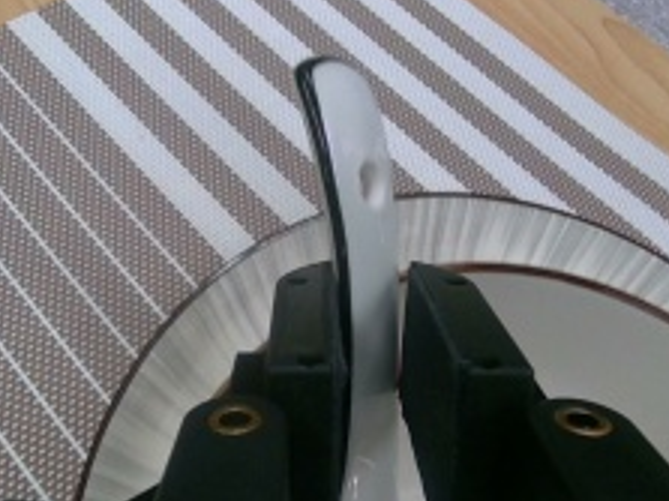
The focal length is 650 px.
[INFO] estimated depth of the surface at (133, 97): 21.7 cm
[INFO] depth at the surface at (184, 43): 23.3 cm
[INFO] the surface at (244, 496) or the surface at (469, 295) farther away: the surface at (469, 295)
